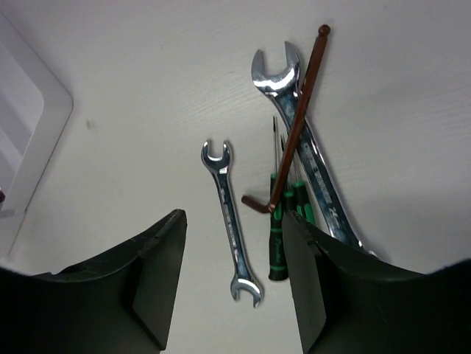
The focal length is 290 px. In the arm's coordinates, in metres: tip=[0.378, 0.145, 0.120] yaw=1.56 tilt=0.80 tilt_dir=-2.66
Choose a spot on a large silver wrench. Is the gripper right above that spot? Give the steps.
Large silver wrench: at (280, 88)
Spot straight below the gripper: (293, 178)
Error right in the picture ≈ -0.012 m
Error up in the picture ≈ 0.075 m
Picture right, in the arm's axes = (cos(yaw), sin(yaw)) = (cos(1.56), sin(1.56)) = (0.011, 1.000)
Picture up, in the arm's axes = (-sin(yaw), cos(yaw)) = (-1.000, 0.011)
Move = error right * picture right + error up * picture up = -0.012 * (0.011, 1.000) + 0.075 * (-1.000, 0.011) = (-0.075, -0.011) m
Goal = tip + move = (0.378, 0.145) + (-0.075, -0.011) = (0.303, 0.134) m
Distance to move = sqrt((-0.075)^2 + (-0.011)^2) = 0.076 m
Lined up (within 0.02 m)? 0.076 >= 0.02, so no
